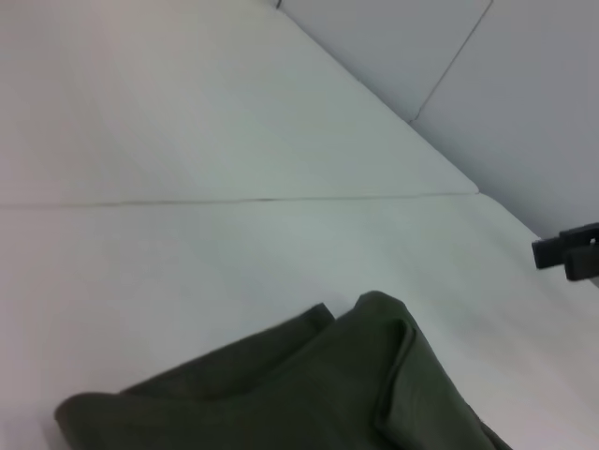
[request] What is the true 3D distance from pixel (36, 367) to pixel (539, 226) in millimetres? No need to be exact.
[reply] 748
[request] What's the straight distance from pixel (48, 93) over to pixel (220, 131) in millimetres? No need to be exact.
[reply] 170
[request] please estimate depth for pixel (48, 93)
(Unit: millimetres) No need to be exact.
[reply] 495
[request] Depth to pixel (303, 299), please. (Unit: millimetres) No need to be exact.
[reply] 444
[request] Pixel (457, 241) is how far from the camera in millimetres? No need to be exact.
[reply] 677
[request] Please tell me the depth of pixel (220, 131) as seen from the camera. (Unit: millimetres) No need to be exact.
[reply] 599
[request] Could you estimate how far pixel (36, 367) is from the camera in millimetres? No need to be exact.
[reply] 294
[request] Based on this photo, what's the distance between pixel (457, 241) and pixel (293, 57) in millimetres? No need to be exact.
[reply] 428
